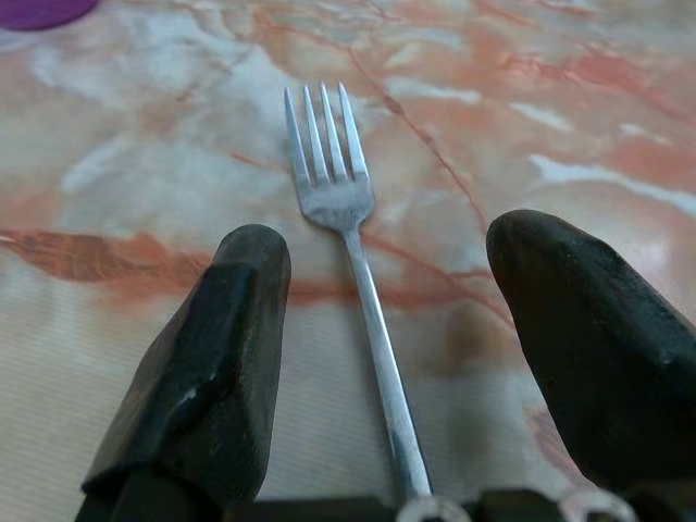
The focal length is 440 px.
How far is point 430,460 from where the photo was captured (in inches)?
3.70

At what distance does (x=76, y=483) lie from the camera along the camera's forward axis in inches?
3.68

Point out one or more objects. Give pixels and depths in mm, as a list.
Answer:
- fork [364, 278]: 119 mm

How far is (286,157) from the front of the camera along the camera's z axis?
0.153 meters

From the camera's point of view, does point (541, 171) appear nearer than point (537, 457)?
No

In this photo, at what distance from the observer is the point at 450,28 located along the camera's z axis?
0.663 feet

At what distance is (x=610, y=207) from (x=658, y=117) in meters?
0.055

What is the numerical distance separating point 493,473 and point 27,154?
0.183 metres

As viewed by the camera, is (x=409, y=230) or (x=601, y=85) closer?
(x=409, y=230)

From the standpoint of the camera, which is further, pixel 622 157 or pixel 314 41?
pixel 314 41

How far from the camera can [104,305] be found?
120 millimetres

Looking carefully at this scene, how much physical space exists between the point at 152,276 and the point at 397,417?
0.259 ft

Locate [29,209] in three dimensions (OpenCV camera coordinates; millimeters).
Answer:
(-105, -15, 142)

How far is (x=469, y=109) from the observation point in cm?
16.6

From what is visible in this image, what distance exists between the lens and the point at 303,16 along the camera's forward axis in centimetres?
21.2

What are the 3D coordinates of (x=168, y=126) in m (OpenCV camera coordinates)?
(-0.068, -0.049, 0.165)

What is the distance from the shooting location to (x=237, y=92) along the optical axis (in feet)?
0.580

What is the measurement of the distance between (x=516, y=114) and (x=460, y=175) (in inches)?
1.63
